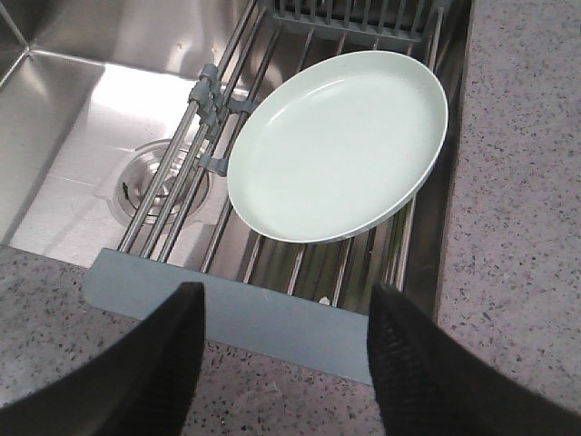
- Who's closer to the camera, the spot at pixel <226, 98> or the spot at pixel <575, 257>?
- The spot at pixel <575, 257>
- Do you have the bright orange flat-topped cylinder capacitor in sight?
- No
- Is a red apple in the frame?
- No
